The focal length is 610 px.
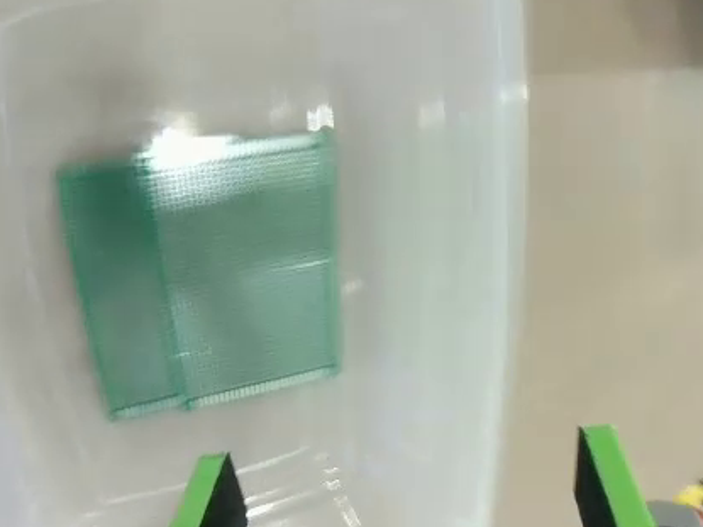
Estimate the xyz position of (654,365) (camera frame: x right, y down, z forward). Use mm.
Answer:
(228, 75, 419)

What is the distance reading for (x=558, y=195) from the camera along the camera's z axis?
332 millimetres

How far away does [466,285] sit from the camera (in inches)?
8.54

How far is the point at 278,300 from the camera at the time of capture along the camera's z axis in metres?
0.286

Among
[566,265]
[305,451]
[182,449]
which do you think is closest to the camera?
[182,449]

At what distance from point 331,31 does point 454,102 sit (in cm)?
8.5

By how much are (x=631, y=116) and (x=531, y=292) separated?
0.405ft

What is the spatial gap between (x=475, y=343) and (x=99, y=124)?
17.2cm

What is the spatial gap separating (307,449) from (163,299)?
117mm

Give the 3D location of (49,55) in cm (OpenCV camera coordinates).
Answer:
(-12.0, -8.4, 21.7)

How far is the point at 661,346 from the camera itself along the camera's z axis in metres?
0.415

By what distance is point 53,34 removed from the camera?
215 mm

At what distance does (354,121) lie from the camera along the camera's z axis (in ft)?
0.892

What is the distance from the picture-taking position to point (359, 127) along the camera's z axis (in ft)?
0.899

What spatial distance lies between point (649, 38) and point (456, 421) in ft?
0.839

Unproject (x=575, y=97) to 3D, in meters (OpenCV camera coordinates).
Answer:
(0.123, -0.092, 0.316)

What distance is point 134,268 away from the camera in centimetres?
25.6

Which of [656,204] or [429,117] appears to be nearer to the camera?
[429,117]

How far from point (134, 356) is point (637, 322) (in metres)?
0.324

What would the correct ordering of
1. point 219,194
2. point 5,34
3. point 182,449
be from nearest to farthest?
1. point 5,34
2. point 219,194
3. point 182,449

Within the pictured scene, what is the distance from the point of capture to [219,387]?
288mm

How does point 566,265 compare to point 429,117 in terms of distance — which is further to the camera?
point 566,265

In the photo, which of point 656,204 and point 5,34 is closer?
point 5,34
